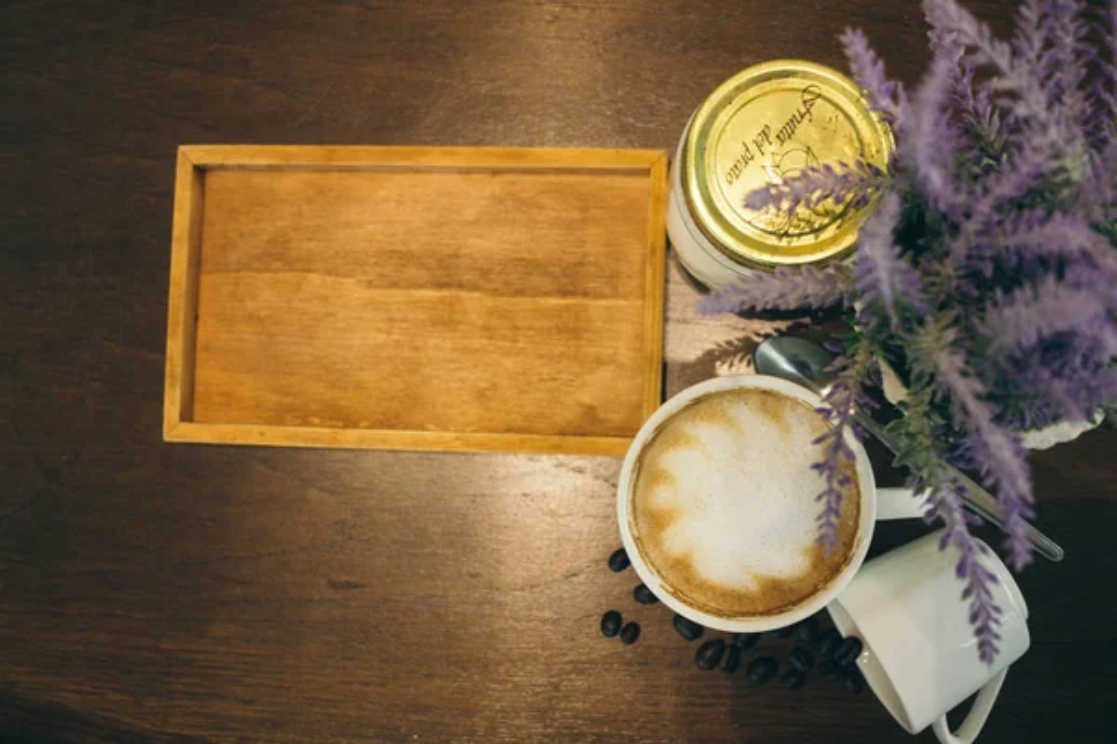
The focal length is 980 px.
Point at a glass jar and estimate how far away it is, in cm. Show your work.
Position in the image: (762, 157)
Edge pixels: (689, 272), (842, 75)
Size in the image = sqrt((842 - 689)**2 + (272 - 75)**2) = 249 px
Physical size ~ 8.7 cm
Depth = focal length * physical size / size in the image = 980 * 8.7 / 249 = 34.2 cm
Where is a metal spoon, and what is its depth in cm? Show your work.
Position in the image: (818, 382)
Edge pixels: (766, 341), (1060, 557)
Size in the image = sqrt((1060 - 766)**2 + (557 - 341)**2) = 365 px
Physical size ~ 14.7 cm
Depth = focal length * physical size / size in the image = 980 * 14.7 / 365 = 39.5 cm
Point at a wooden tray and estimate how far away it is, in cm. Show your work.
Position in the image: (414, 298)
Edge pixels: (172, 302), (659, 294)
Size in the image = sqrt((659 - 172)**2 + (302 - 294)**2) = 487 px
Physical size ~ 20.4 cm
Depth = focal length * physical size / size in the image = 980 * 20.4 / 487 = 41.1 cm
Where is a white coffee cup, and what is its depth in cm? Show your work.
Position in the image: (862, 538)
Edge pixels: (620, 475), (918, 516)
Size in the image = sqrt((918 - 620)**2 + (516 - 475)**2) = 301 px
Physical size ~ 10.8 cm
Depth = focal length * physical size / size in the image = 980 * 10.8 / 301 = 35.2 cm
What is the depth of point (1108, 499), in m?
0.407
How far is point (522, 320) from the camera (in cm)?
40.9
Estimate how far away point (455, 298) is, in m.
0.410
